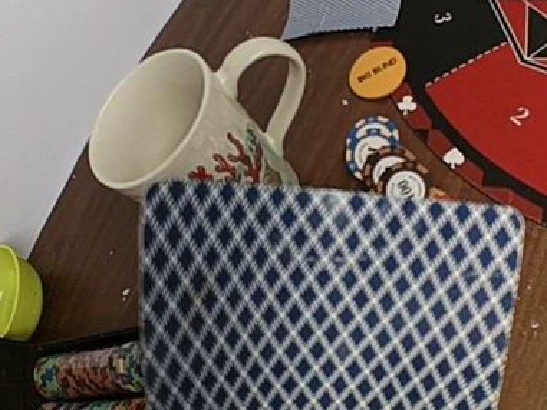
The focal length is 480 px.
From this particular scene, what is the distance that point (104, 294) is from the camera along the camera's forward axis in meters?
0.43

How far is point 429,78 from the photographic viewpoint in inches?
13.67

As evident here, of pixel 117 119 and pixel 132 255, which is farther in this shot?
pixel 132 255

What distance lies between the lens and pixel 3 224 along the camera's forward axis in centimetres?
48.8

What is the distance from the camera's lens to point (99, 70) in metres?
0.52

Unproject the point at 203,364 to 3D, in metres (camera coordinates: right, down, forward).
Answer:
(-0.011, 0.023, 0.067)

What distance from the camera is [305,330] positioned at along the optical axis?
0.215 feet

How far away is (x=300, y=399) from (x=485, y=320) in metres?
0.03

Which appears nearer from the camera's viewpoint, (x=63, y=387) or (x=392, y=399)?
(x=392, y=399)

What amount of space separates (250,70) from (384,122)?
6.08 inches

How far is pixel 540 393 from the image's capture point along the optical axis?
0.775 ft

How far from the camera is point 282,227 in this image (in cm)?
6.5

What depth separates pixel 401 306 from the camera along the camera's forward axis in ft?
0.21

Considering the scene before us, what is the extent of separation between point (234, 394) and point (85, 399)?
1.159ft

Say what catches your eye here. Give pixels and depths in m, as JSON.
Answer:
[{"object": "chips", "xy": [382, 161], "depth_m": 0.327}, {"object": "blue-lattice card", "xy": [332, 346], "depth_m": 0.065}]

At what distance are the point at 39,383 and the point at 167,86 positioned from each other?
27.5 cm

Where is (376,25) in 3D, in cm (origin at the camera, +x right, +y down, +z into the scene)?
(8.7, -15.5, 38.7)

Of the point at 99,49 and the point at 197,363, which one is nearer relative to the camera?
the point at 197,363
